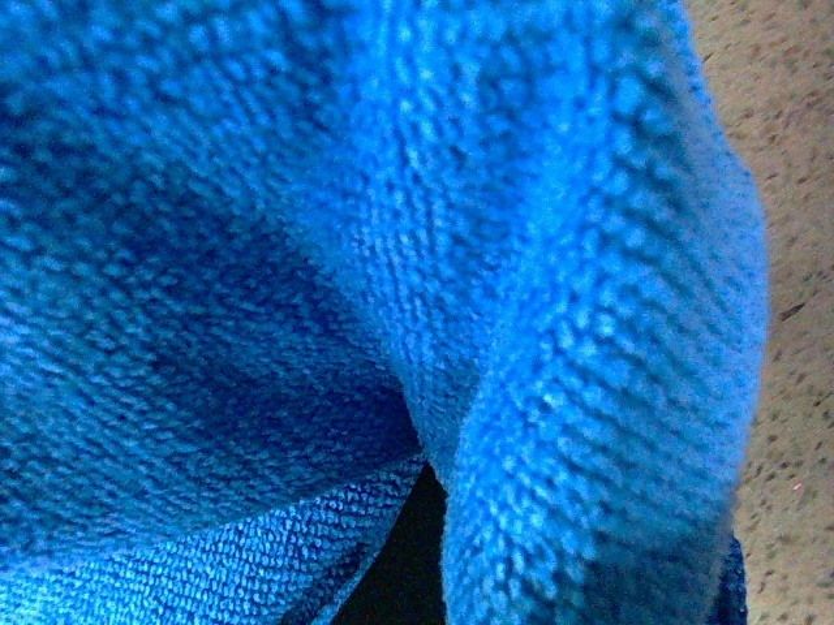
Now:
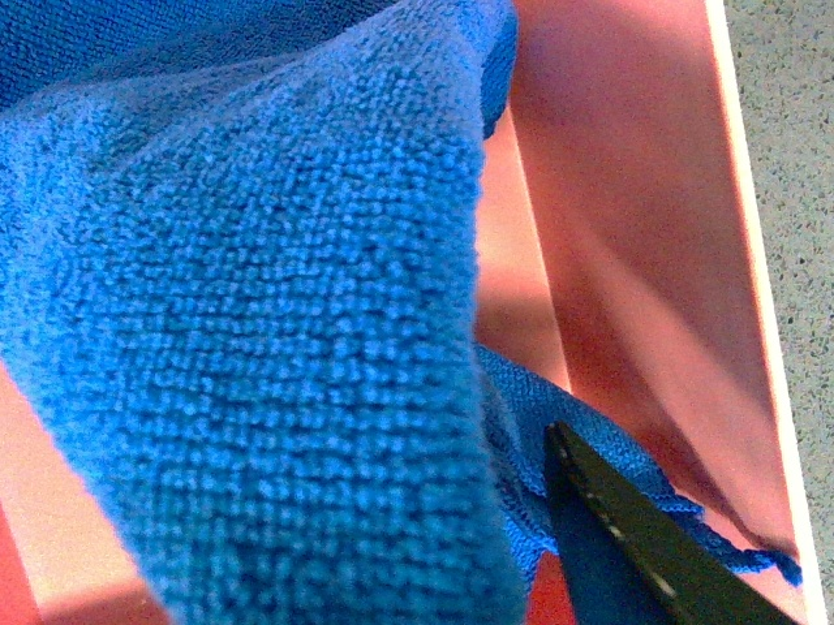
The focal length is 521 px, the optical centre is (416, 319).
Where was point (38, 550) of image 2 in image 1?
out of view
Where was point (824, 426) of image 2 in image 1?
out of view
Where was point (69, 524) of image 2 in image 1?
out of view
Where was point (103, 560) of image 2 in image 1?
out of view
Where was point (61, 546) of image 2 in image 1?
out of view
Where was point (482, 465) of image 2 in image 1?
on the gripper
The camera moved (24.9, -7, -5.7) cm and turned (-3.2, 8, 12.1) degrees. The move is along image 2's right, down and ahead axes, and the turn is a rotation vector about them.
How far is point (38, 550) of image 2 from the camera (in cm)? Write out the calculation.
Match in image 1: out of view, so can't triangulate
Estimated depth ≈ 19.6 cm
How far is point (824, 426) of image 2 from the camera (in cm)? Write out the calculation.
Match in image 1: out of view, so can't triangulate
Estimated depth ≈ 23.3 cm
